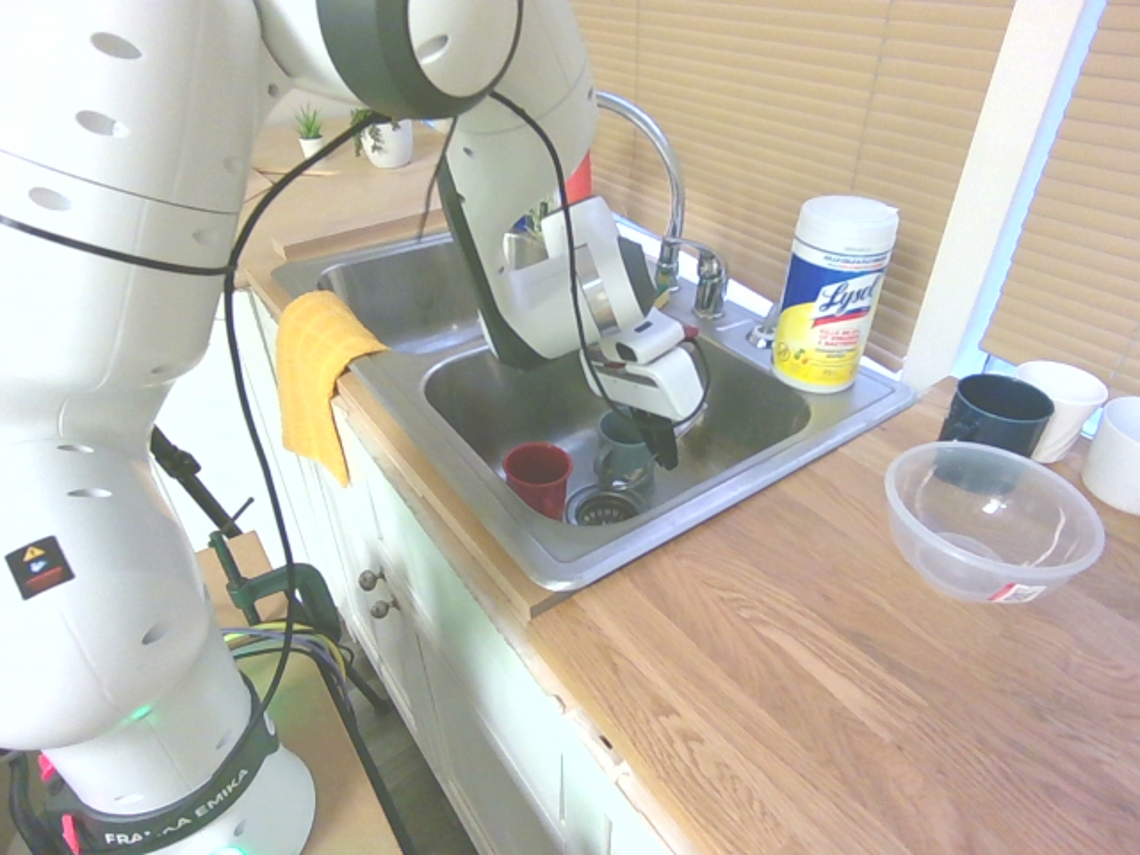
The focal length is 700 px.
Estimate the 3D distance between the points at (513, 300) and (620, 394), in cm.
24.5
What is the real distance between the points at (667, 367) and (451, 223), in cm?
29.3
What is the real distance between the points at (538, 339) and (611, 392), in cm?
22.1
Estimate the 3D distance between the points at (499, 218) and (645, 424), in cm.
38.3
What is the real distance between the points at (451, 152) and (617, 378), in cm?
39.2
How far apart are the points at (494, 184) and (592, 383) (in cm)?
42.3
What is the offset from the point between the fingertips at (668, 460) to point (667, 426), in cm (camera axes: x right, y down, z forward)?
-0.8, -4.4, -3.7
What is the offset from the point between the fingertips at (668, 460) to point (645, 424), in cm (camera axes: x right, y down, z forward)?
-3.3, -4.6, -2.8
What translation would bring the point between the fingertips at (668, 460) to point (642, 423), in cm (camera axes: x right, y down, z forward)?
-3.7, -4.8, -2.2
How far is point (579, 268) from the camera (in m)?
0.67
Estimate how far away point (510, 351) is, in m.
0.70
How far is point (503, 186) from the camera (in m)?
0.53
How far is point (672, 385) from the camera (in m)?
0.76
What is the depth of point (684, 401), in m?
0.77
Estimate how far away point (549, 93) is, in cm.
47.5
